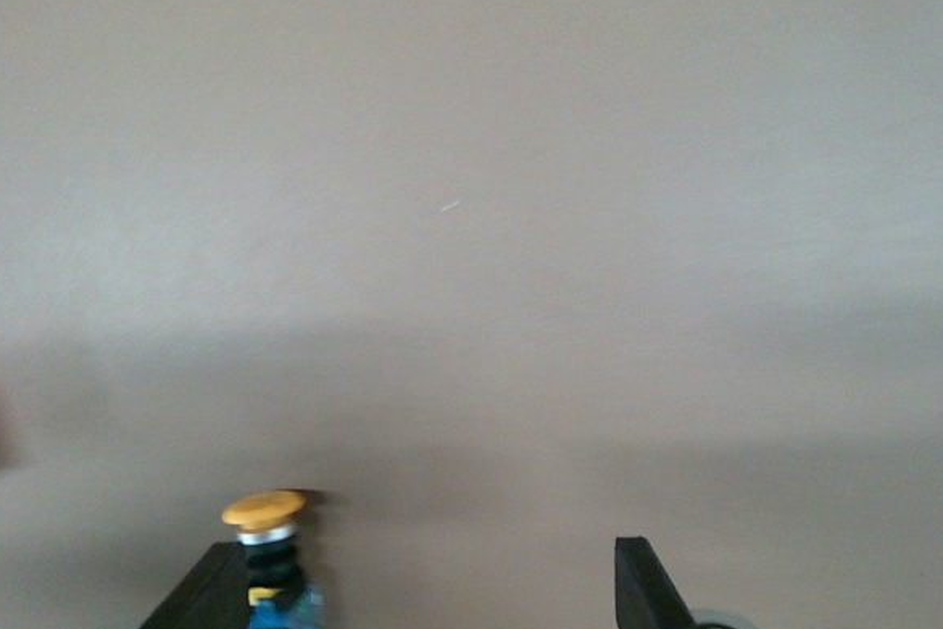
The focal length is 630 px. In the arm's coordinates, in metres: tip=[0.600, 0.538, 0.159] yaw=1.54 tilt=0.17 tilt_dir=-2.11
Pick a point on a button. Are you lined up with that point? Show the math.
Button: at (276, 576)
Going straight down, the gripper lands at: (496, 425)
Offset right in the image ~ -0.112 m
Offset up in the image ~ -0.076 m
Image right, in the arm's axes = (cos(yaw), sin(yaw)) = (cos(1.54), sin(1.54)) = (0.031, 1.000)
Image up, in the arm's axes = (-sin(yaw), cos(yaw)) = (-1.000, 0.031)
Move = offset right * image right + offset up * image up = -0.112 * (0.031, 1.000) + (-0.076) * (-1.000, 0.031) = (0.073, -0.114) m
Goal = tip + move = (0.600, 0.538) + (0.073, -0.114) = (0.673, 0.424) m
Length of the move = sqrt(0.073**2 + (-0.114)**2) = 0.135 m
Lined up (within 0.02 m)? 0.135 >= 0.02, so no
